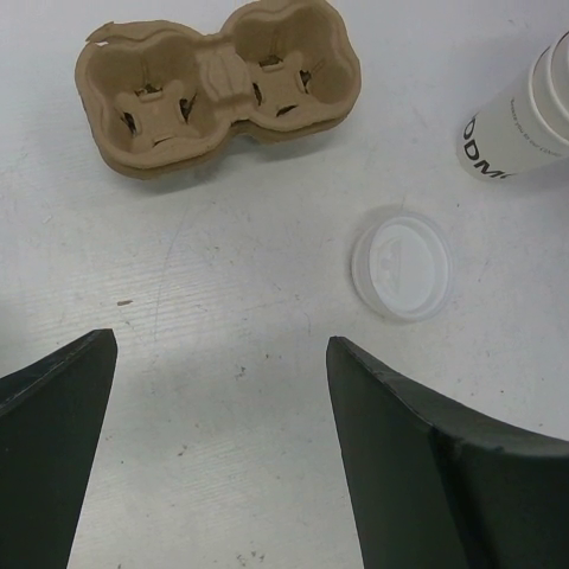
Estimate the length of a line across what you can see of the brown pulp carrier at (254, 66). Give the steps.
Real span ≈ 21.0 cm
Opposite edges: (86, 111), (348, 42)
Span in pixels = √((348 - 86)² + (111 - 42)²) = 271 px
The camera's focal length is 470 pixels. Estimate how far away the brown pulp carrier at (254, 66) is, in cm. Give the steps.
Distance from the camera = focal length · real span / span in pixels = 470 · 21.0 / 271 = 36.4 cm
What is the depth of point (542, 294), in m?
0.44
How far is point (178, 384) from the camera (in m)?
0.39
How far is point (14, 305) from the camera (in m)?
0.38
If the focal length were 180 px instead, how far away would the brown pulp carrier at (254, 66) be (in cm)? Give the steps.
Distance from the camera = focal length · real span / span in pixels = 180 · 21.0 / 271 = 13.9 cm
